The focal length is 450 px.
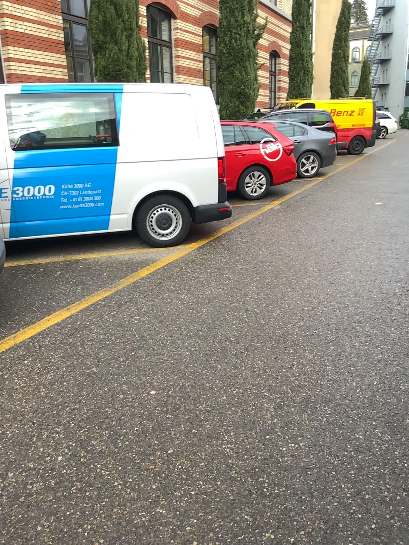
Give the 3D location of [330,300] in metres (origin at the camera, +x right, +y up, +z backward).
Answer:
(1.09, -0.29, -3.89)

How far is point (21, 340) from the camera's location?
10.8 ft

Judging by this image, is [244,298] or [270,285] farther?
[270,285]

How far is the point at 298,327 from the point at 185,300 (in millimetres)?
1039

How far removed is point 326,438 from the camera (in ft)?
7.36

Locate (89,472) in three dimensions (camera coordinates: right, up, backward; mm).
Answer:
(-516, -933, -2051)

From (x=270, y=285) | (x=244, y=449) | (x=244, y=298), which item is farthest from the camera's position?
(x=270, y=285)

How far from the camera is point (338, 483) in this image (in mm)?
1973

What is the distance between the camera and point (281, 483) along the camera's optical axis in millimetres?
1973

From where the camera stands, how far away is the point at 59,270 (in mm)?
4750

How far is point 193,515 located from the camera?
1.82m

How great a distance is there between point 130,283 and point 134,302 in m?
0.49

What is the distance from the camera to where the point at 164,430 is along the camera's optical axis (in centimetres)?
231

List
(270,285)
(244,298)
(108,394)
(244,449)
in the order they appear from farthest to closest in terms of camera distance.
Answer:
(270,285), (244,298), (108,394), (244,449)

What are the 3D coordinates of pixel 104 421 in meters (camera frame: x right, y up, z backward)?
(-0.52, -0.82, -2.39)

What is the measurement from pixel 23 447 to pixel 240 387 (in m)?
1.20

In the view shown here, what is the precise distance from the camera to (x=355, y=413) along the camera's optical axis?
7.97ft

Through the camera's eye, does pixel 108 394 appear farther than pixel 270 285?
No

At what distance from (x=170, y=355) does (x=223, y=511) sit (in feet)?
4.27

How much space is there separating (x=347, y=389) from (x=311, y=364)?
33 centimetres

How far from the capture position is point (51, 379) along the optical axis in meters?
2.80

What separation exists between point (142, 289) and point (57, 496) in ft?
7.91
